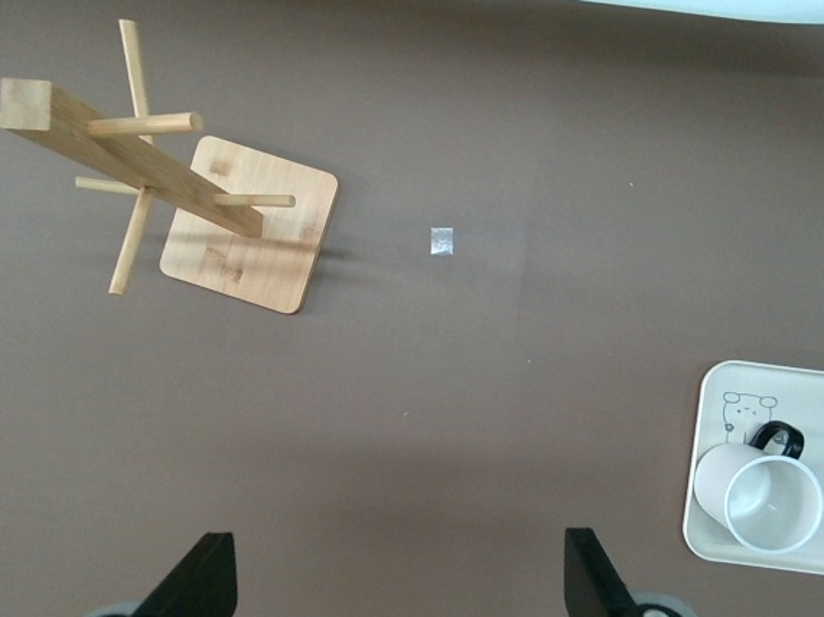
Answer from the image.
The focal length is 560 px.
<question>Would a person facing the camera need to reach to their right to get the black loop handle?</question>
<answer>no</answer>
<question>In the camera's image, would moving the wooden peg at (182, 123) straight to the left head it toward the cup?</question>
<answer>no</answer>
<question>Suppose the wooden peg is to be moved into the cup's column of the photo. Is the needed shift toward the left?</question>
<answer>no</answer>
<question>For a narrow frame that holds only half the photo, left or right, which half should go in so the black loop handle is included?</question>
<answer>right</answer>
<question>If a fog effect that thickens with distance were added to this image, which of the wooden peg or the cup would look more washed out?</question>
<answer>the cup</answer>
